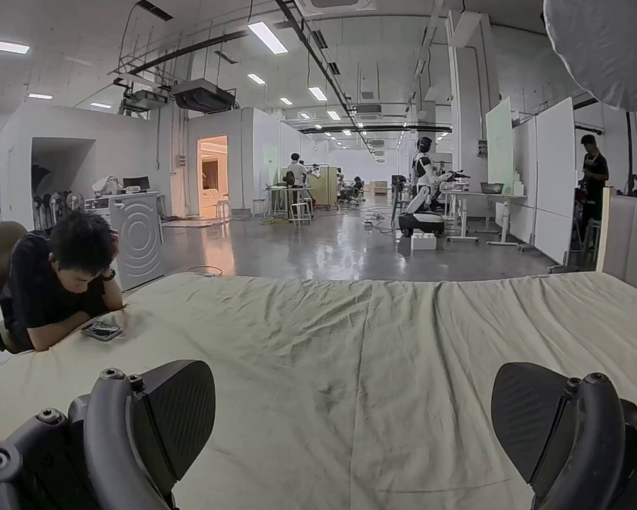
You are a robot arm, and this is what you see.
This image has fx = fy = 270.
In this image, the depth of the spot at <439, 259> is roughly 293.0 centimetres.
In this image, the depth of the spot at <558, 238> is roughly 209.0 centimetres.
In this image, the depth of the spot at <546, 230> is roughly 237.9 centimetres.
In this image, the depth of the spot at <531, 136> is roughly 256.5 centimetres.
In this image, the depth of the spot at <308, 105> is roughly 723.6 centimetres.
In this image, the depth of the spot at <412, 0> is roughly 367.6 centimetres.
